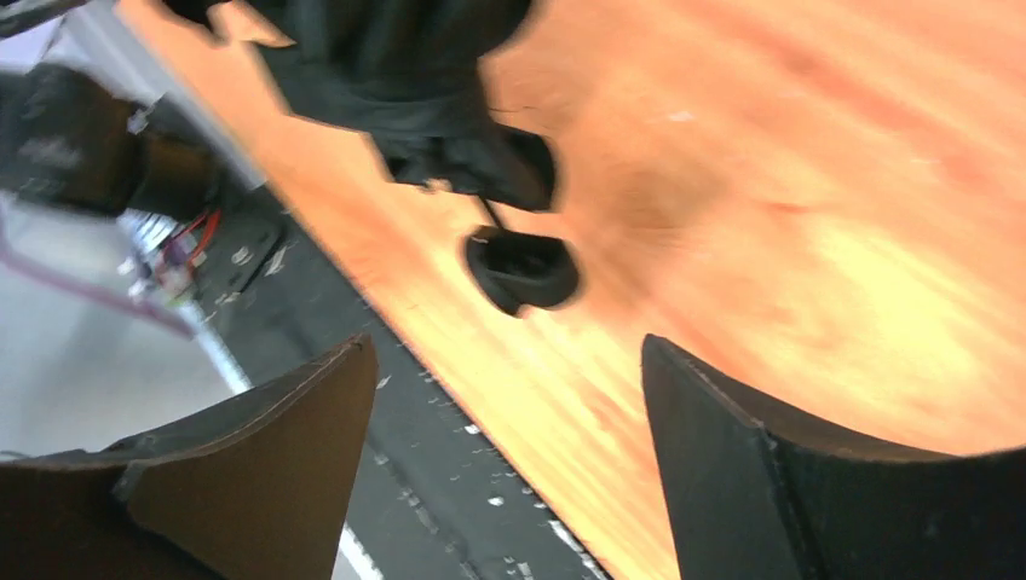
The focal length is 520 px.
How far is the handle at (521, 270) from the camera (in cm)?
24.0
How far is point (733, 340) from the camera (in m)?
0.266
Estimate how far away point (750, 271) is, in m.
0.265
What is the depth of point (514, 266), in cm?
23.3
